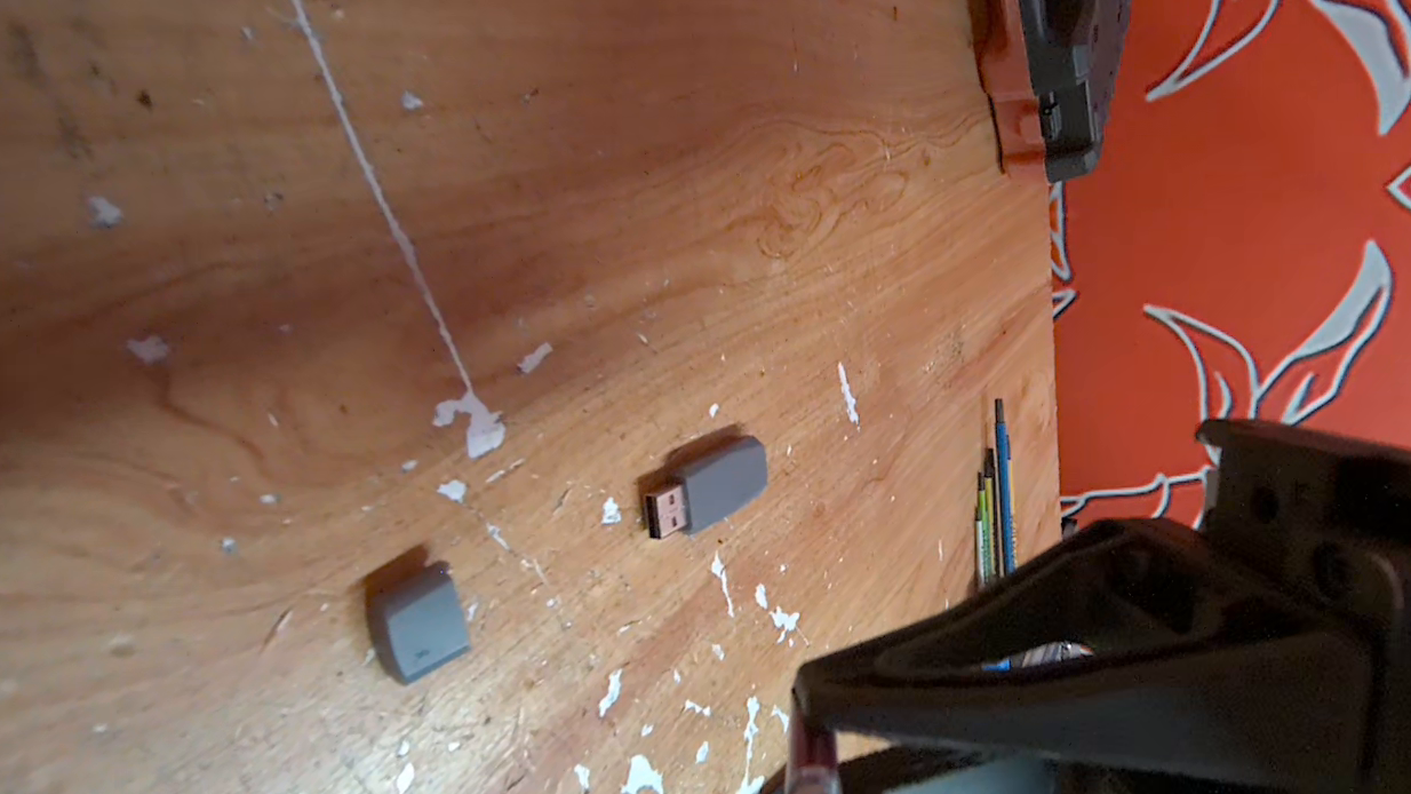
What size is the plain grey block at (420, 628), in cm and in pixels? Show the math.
Actual span ~ 1.7 cm
Opposite edges: (398, 583), (439, 665)
Apparent span = sqrt((439 - 398)**2 + (665 - 583)**2) = 92 px
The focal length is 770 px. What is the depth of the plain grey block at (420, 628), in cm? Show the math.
Depth = focal length * actual span / apparent span = 770 * 1.7 / 92 = 14.2 cm
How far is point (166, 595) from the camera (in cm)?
11.4
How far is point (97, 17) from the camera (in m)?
0.10
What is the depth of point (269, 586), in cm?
12.7
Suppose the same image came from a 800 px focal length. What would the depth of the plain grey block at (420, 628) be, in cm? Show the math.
Depth = focal length * actual span / apparent span = 800 * 1.7 / 92 = 14.8 cm
